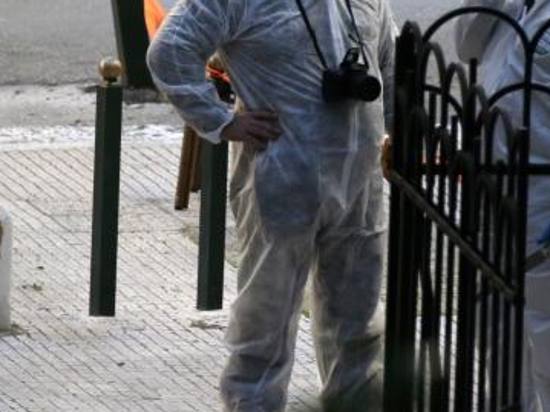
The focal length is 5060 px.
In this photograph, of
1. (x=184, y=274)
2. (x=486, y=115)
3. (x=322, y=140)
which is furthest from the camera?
(x=184, y=274)

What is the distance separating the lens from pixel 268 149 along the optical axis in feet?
46.7

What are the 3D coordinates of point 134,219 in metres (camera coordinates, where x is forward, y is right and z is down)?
(20.16, -0.56, 0.05)

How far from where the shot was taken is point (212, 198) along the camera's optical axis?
17.3 meters

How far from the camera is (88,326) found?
57.0 ft

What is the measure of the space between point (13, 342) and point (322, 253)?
8.86ft

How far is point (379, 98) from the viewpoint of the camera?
14.5 meters

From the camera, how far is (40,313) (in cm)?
1768

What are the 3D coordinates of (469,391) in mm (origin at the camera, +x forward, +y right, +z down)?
(8268, 317, 302)

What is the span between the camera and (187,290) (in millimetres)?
18350

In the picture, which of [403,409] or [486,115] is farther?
[486,115]

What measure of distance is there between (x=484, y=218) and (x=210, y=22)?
5.29m

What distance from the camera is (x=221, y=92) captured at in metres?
16.8

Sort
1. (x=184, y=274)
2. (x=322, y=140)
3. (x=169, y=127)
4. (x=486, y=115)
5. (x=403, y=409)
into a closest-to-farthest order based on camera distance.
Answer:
(x=403, y=409), (x=486, y=115), (x=322, y=140), (x=184, y=274), (x=169, y=127)

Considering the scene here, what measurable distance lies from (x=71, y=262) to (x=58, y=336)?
5.78 feet

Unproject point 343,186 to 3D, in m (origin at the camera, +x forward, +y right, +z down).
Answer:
(14.26, 0.19, -0.06)

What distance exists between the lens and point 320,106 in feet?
46.8

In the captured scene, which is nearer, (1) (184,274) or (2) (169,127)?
(1) (184,274)

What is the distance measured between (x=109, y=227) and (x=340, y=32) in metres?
3.01

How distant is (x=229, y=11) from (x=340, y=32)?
1.10ft

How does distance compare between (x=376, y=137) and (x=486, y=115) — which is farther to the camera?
(x=376, y=137)

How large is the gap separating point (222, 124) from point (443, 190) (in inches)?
168

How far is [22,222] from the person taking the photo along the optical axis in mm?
19840
